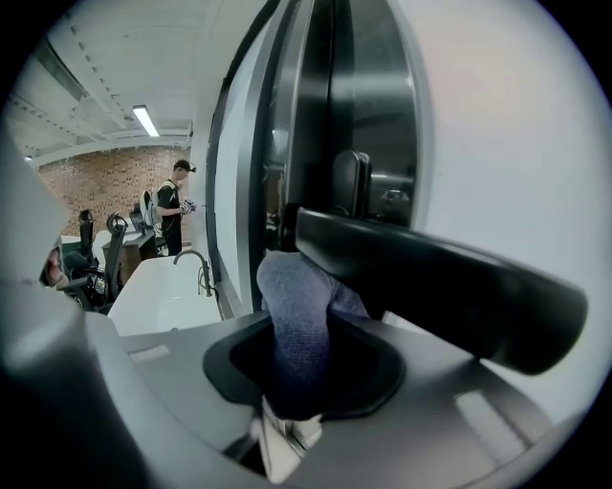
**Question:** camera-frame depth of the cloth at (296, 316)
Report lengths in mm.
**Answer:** 85 mm

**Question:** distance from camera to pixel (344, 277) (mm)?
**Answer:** 82 mm

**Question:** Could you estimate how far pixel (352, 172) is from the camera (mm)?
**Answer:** 88 mm

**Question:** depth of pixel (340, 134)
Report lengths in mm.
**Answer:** 96 mm

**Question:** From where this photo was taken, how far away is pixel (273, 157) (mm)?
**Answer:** 113 mm

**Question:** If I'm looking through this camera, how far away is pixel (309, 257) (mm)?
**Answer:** 99 mm

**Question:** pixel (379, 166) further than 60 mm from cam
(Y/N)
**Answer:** Y

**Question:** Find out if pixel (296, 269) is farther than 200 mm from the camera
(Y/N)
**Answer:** N

